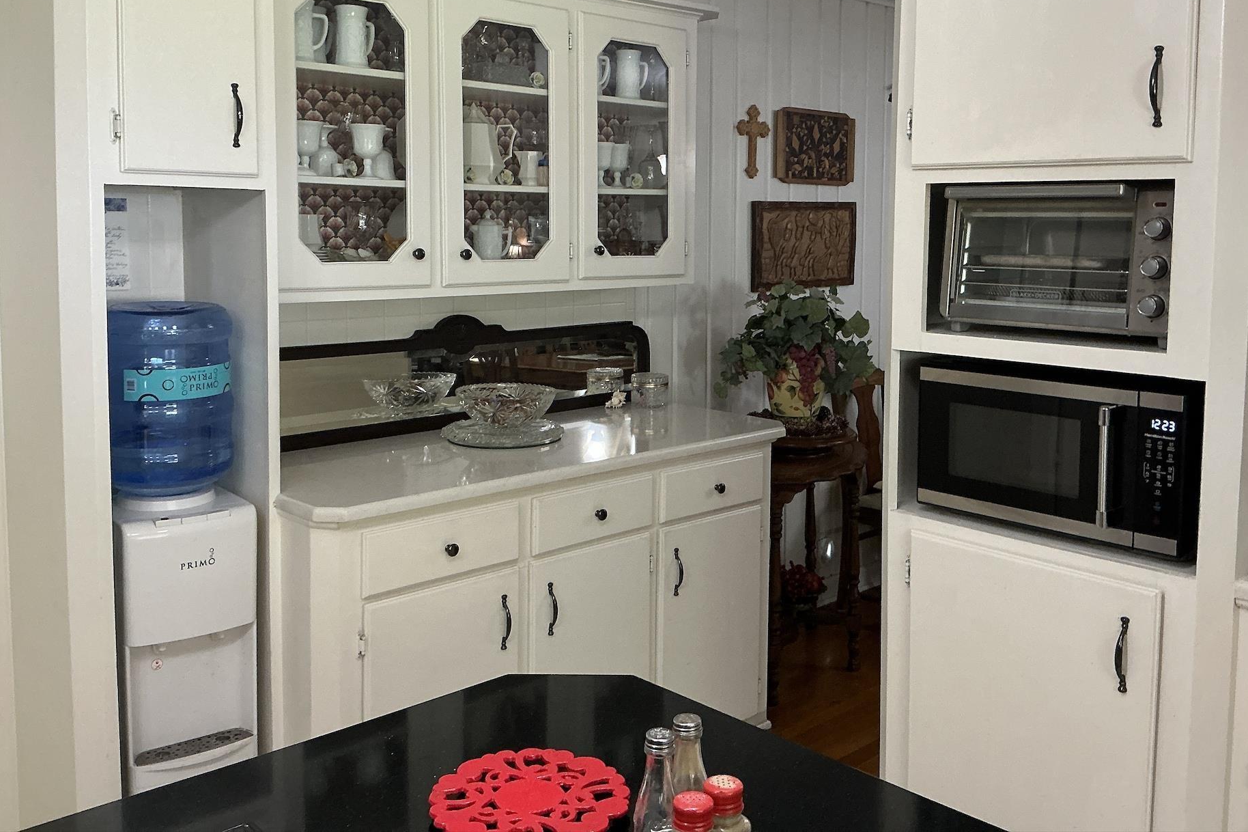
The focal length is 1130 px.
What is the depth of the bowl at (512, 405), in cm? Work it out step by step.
Endpoints: (456, 394), (555, 394)
True size: about 27.9 cm
Apparent size = 555 - 456 = 99 px
Distance = focal length * true size / apparent size = 1130 * 27.9 / 99 = 318.5 cm
